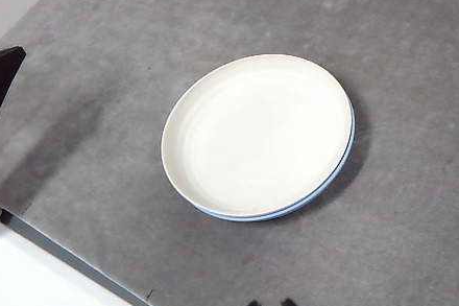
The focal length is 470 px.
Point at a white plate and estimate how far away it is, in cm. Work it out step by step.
Location: (257, 139)
Edges: (192, 203), (324, 70)
Span in pixels = sqrt((324 - 192)^2 + (203 - 70)^2) = 187 px
Actual span ≈ 19.8 cm
Distance = focal length * actual span / span in pixels = 470 * 19.8 / 187 = 49.8 cm
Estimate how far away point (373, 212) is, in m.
0.436
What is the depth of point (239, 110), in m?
0.536
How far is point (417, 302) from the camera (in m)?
0.387
